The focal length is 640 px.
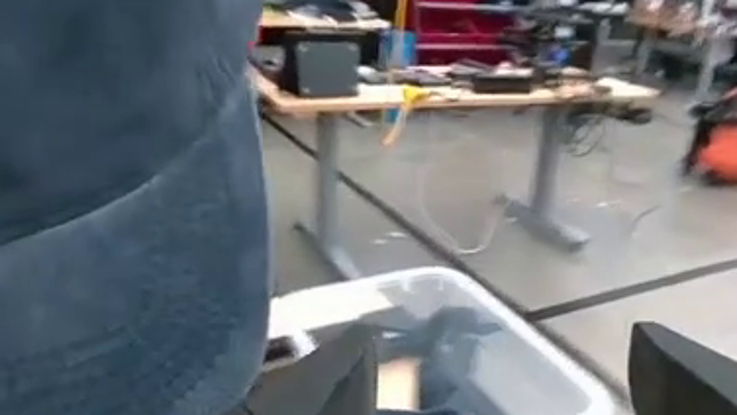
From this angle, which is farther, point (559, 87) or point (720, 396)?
point (559, 87)

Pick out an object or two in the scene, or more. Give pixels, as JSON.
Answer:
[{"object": "blue hat", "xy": [24, 159]}]

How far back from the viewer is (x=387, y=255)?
9.874ft

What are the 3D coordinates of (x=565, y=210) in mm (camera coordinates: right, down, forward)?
(1170, 18, 3661)

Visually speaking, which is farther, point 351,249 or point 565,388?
point 351,249

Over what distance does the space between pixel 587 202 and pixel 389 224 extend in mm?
1303

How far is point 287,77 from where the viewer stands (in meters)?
2.50

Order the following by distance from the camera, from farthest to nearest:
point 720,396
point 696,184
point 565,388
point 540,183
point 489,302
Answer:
point 696,184, point 540,183, point 489,302, point 565,388, point 720,396

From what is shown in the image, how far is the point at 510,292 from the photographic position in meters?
2.70

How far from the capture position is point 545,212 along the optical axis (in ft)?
11.16

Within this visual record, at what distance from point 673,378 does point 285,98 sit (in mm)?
2411

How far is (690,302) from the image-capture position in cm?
265.6

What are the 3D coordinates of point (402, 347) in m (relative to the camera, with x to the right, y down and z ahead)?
(0.033, 0.132, 0.590)

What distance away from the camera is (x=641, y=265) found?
117.27 inches

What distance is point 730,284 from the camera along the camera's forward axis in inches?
111.04

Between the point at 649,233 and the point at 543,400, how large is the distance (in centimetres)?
317.9

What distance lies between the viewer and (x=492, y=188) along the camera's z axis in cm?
392.0

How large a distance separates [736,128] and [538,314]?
2.59 meters
